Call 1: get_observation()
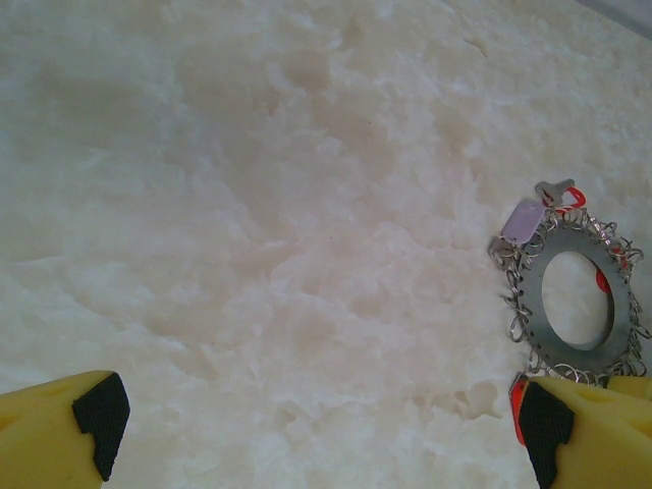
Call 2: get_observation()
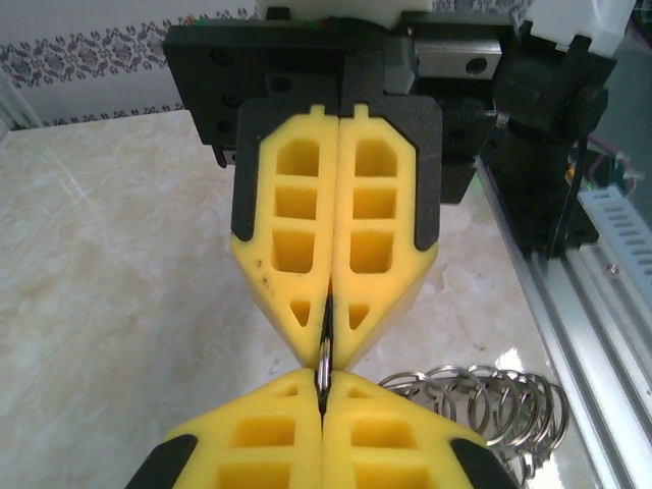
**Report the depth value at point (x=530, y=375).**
Approximately 11.5 in

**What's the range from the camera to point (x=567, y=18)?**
Approximately 11.7 in

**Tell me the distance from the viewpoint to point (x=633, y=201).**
Approximately 15.3 in

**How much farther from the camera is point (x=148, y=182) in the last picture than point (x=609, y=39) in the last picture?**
Approximately 9.0 in

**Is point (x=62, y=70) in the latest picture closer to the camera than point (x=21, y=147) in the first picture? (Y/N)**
N

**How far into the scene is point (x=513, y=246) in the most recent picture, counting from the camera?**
Approximately 14.8 in

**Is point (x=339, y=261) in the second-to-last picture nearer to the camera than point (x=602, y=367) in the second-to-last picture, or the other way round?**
Point (x=339, y=261) in the second-to-last picture

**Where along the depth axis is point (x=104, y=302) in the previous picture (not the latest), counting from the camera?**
Approximately 8.7 in

